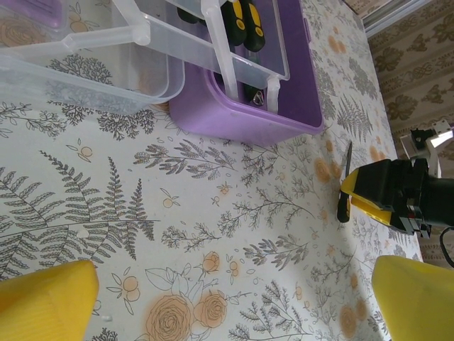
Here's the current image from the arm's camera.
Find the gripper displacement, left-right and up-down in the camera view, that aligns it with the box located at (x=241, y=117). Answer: Right: 7 millimetres; up: 13 millimetres
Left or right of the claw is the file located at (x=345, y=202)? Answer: Right
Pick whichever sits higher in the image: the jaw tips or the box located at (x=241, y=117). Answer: The box located at (x=241, y=117)
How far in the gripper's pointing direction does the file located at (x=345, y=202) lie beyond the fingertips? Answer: Roughly 264 millimetres
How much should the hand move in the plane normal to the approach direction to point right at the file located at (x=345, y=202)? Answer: Right: 162 millimetres; down: 140 millimetres
